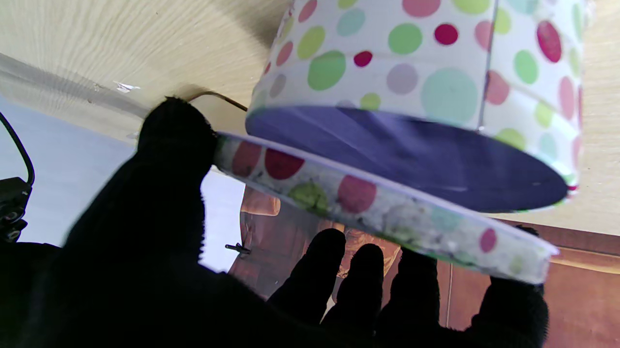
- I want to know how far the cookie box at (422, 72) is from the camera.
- 2.6 in
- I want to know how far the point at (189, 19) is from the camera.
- 6.6 in
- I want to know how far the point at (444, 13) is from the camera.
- 2.7 in
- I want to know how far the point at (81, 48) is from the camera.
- 9.9 in
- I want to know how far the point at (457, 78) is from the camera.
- 2.5 in
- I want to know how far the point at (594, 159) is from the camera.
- 7.8 in
